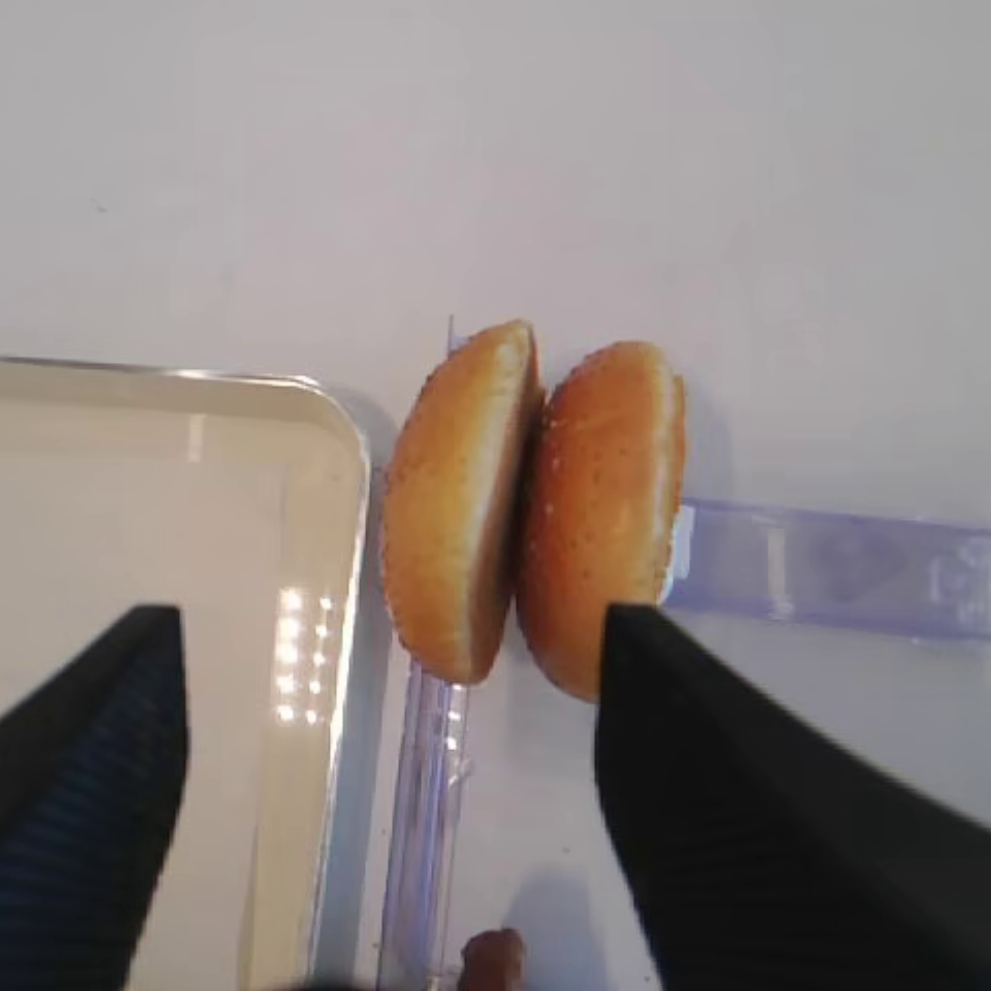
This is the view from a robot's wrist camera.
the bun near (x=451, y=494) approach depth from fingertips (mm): 96
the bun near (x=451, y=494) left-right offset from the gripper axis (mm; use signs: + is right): 13
